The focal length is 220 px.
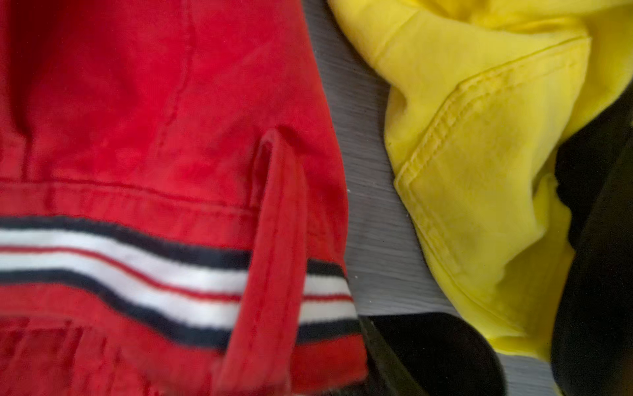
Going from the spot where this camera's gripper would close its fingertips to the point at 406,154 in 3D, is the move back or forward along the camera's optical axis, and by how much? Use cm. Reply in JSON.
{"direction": "forward", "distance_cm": 3.5}

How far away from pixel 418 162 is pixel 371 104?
0.047 m

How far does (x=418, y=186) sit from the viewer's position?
129 mm

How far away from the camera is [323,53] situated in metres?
0.138

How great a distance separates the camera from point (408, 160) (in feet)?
0.423

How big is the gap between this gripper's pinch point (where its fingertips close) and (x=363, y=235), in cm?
6.6

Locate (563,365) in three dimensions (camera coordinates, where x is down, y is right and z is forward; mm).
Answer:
(75, 125, 107)

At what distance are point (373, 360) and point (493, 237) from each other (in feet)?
0.301

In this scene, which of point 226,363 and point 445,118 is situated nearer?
point 226,363

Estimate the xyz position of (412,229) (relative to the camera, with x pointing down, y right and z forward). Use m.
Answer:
(0.019, 0.070, 0.145)

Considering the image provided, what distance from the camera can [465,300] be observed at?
0.136m

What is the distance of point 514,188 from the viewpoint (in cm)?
10.5

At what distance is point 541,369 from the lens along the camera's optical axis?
0.493ft

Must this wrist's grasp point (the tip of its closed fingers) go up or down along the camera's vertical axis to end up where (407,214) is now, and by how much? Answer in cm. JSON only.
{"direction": "up", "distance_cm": 4.1}

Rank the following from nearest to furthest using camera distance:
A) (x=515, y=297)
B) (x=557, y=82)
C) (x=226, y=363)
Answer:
(x=226, y=363) → (x=557, y=82) → (x=515, y=297)

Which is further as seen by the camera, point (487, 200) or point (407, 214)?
point (407, 214)

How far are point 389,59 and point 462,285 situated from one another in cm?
12.8

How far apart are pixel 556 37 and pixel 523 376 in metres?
0.188

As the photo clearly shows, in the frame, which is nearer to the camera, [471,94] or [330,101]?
[471,94]

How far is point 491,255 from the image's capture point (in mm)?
120

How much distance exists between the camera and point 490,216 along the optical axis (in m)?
0.113

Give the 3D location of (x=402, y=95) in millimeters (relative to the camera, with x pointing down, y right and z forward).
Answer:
(-51, 51, 118)

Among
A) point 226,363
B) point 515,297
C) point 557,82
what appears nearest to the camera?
point 226,363

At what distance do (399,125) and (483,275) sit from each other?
94 millimetres

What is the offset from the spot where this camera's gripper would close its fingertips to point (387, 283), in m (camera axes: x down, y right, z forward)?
(0.000, 0.052, 0.048)

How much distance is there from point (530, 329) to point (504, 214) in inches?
2.82

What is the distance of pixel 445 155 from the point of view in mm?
116
